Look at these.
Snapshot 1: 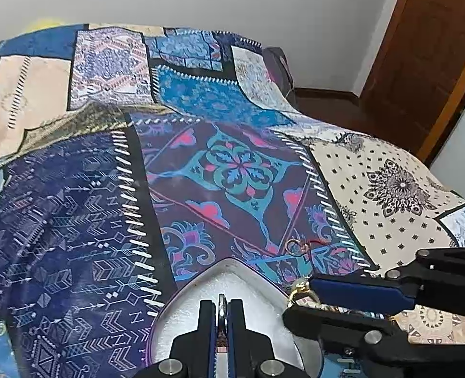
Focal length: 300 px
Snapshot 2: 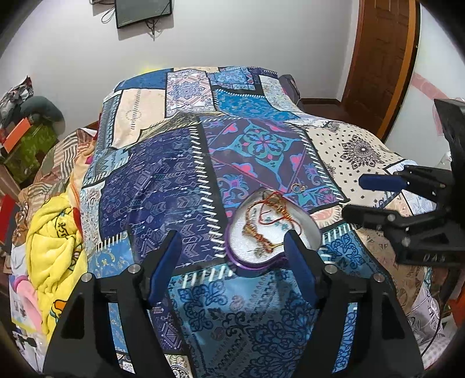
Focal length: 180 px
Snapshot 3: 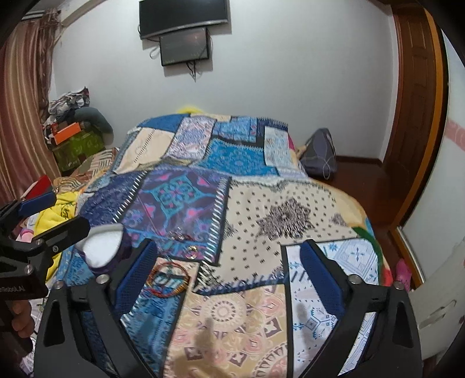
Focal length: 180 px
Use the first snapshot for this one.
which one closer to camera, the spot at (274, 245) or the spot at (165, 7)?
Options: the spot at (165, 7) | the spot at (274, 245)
the spot at (274, 245)
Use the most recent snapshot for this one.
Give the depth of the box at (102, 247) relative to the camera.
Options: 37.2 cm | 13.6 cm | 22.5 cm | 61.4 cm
22.5 cm
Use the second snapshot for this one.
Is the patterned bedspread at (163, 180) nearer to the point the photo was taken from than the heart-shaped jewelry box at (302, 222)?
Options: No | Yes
No
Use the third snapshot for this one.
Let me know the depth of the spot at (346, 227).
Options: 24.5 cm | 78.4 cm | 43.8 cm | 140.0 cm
24.5 cm
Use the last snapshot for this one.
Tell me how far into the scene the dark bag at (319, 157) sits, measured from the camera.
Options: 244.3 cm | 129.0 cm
129.0 cm
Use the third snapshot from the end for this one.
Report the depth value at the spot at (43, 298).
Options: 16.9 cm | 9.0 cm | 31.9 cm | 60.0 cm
16.9 cm
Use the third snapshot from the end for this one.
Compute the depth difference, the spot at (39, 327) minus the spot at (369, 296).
3.1 cm
